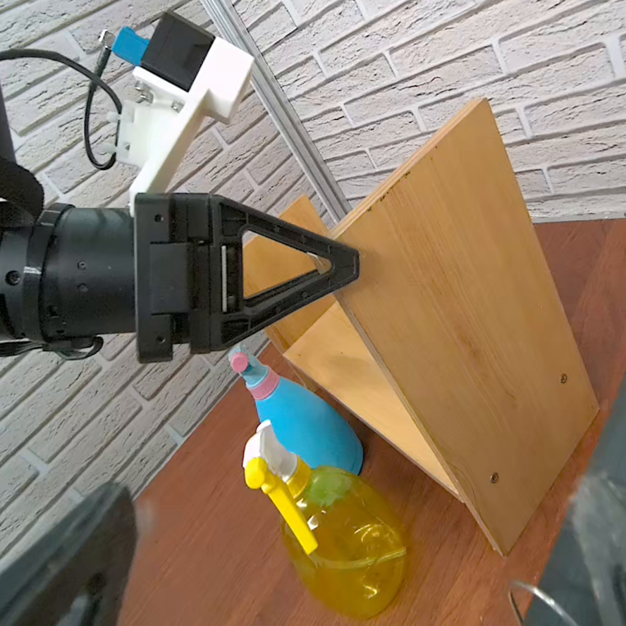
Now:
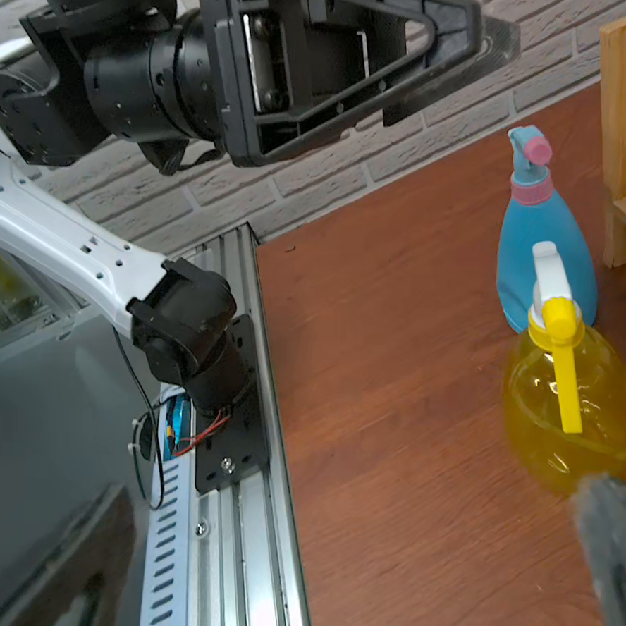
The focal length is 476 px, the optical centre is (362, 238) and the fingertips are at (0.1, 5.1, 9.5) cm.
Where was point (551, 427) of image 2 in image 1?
[356, 563]
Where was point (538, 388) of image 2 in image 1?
[320, 533]
